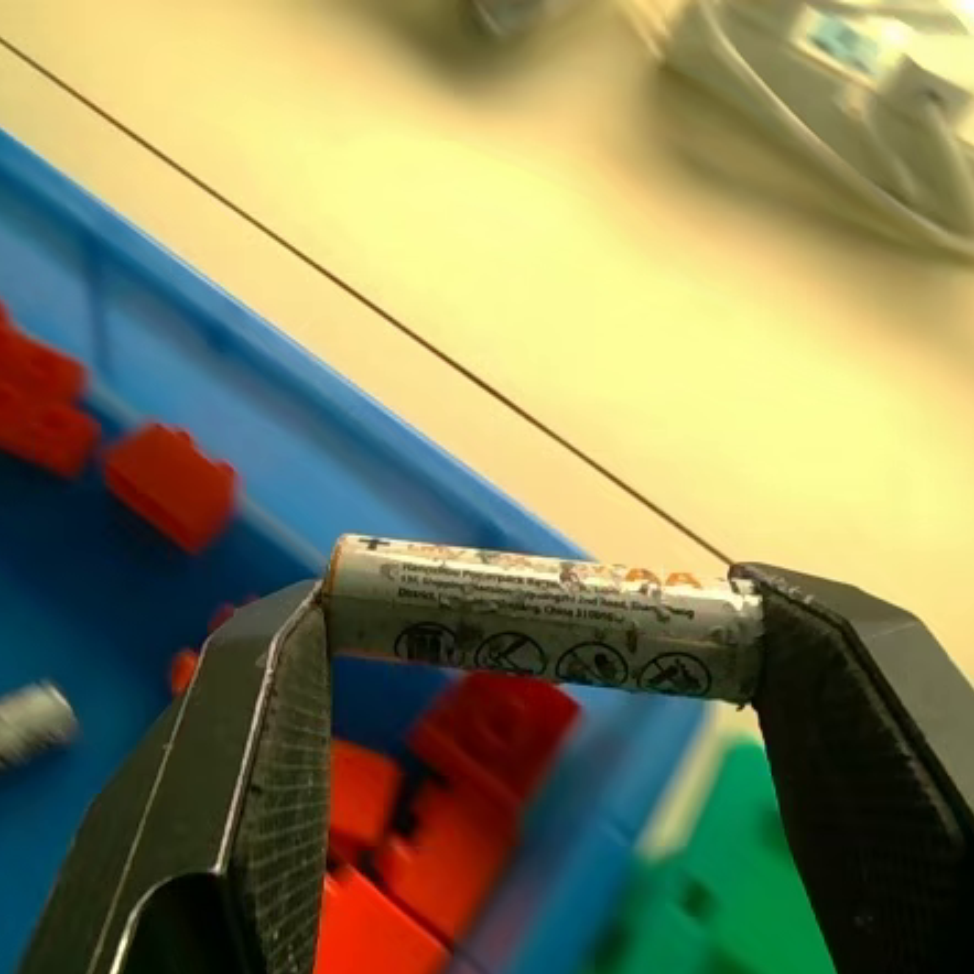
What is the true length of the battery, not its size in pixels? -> roughly 0.048 metres
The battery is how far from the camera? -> roughly 0.096 metres
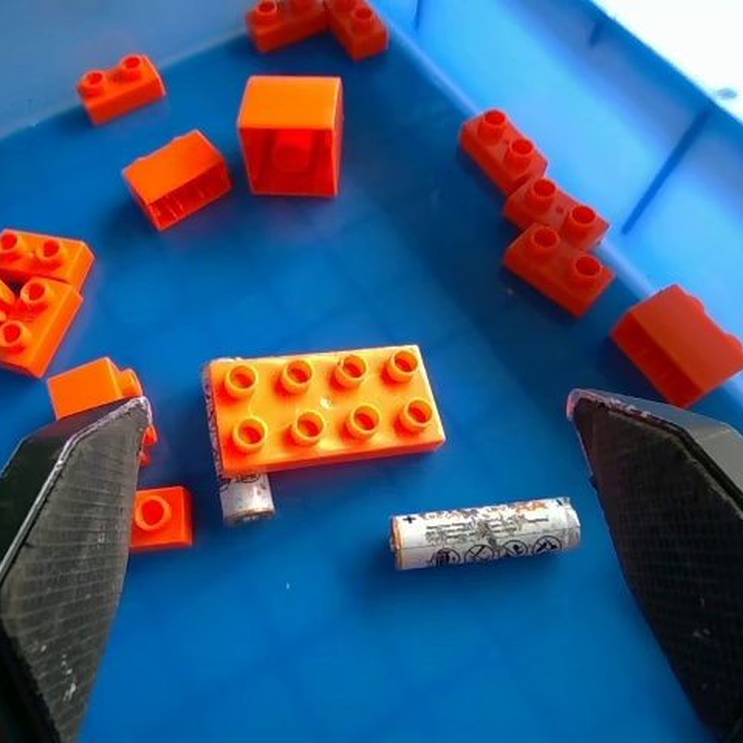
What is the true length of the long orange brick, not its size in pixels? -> roughly 0.062 metres
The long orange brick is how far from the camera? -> roughly 0.166 metres
